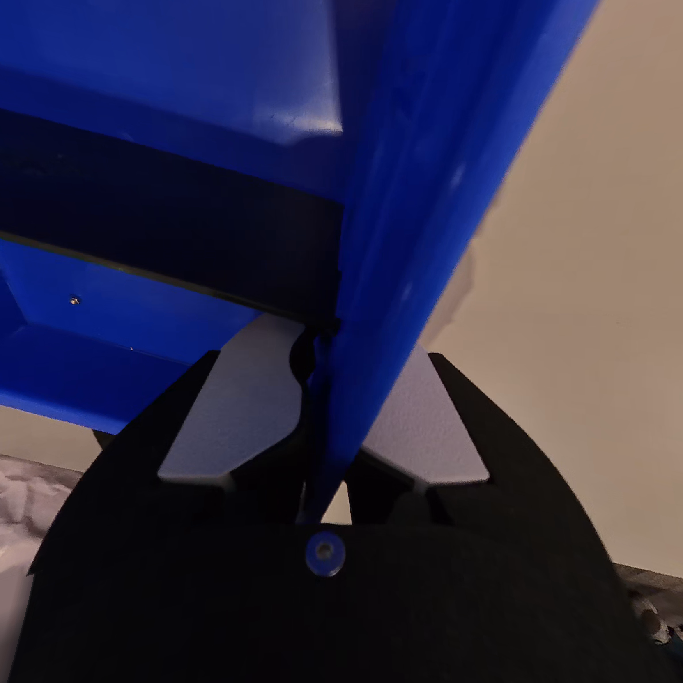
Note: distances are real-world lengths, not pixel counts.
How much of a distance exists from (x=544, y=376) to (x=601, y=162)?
10.8cm

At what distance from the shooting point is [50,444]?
1.103 ft

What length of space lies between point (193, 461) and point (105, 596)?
0.075 ft

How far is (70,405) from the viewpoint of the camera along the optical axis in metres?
0.19

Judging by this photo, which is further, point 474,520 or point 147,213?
point 147,213

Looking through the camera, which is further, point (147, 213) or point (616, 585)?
point (147, 213)

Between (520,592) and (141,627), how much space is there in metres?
0.05

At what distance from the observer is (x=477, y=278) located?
0.15m

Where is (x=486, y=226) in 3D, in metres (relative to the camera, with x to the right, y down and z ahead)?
(0.058, -0.047, 0.133)

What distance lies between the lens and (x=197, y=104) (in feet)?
0.36

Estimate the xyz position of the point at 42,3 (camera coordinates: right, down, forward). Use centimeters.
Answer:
(-9.5, -10.8, 9.4)

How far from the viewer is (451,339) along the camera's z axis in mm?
175

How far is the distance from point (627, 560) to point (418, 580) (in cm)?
41.7

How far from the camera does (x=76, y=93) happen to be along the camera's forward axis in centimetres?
11.1

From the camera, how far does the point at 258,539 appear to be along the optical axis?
0.05 meters

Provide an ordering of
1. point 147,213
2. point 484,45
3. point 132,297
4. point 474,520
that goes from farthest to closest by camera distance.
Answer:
point 132,297 > point 147,213 > point 474,520 > point 484,45

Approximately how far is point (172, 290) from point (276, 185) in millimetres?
84

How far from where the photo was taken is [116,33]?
0.322 feet

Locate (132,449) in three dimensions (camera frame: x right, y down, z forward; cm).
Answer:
(-4.2, 2.1, 6.6)

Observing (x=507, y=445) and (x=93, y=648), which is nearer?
(x=93, y=648)

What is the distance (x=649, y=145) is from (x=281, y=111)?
0.400ft

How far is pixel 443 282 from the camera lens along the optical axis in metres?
0.05

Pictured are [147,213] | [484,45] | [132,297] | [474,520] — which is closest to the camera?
[484,45]
